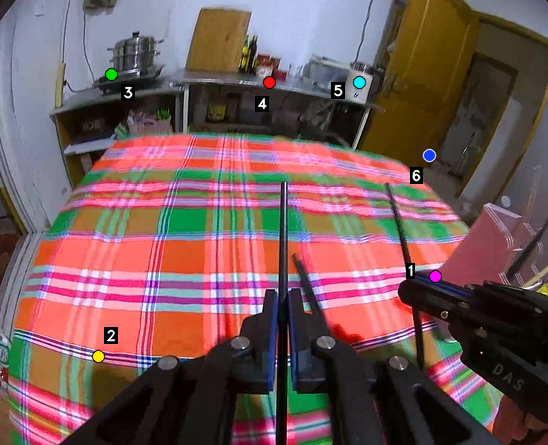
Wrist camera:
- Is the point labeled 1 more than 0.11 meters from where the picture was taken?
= yes
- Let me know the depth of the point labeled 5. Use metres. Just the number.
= 1.066
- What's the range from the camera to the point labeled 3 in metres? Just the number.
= 0.764
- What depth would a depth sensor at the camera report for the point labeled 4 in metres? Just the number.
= 1.066
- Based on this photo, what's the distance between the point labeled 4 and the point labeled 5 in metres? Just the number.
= 0.487
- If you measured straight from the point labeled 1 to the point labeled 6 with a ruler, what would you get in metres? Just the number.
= 1.973
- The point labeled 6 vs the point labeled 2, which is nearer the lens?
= point labeled 2
